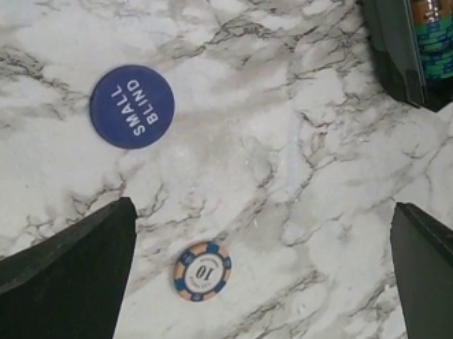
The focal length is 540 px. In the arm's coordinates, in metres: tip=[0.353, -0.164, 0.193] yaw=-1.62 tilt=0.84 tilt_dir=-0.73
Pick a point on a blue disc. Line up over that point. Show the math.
Blue disc: pixel (132, 100)
Where the gripper would land: (85, 116)
Error right in the image ≈ 0.025 m
Error up in the image ≈ 0.006 m
Image right, in the arm's axes = (cos(yaw), sin(yaw)) = (cos(-1.62), sin(-1.62)) = (-0.049, -0.999)
Image up, in the arm's axes = (-sin(yaw), cos(yaw)) = (0.999, -0.049)
Move = error right × image right + error up × image up = 0.025 × (-0.049, -0.999) + 0.006 × (0.999, -0.049) = (0.005, -0.025) m
Goal = tip + move = (0.353, -0.164) + (0.005, -0.025) = (0.358, -0.189) m
Length of the move = √(0.005² + (-0.025)²) = 0.025 m
Lined up already (within 0.02 m)? 0.025 ≥ 0.02, so no
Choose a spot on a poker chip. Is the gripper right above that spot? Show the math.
Poker chip: pixel (204, 265)
Where the gripper would land: (85, 116)
Error right in the image ≈ 0.065 m
Error up in the image ≈ -0.107 m
Image right, in the arm's axes = (cos(yaw), sin(yaw)) = (cos(-1.62), sin(-1.62)) = (-0.049, -0.999)
Image up, in the arm's axes = (-sin(yaw), cos(yaw)) = (0.999, -0.049)
Move = error right × image right + error up × image up = 0.065 × (-0.049, -0.999) + (-0.107) × (0.999, -0.049) = (-0.110, -0.060) m
Goal = tip + move = (0.353, -0.164) + (-0.110, -0.060) = (0.243, -0.224) m
Length of the move = √((-0.110)² + (-0.060)²) = 0.125 m
Lined up (within 0.02 m)? 0.125 ≥ 0.02, so no
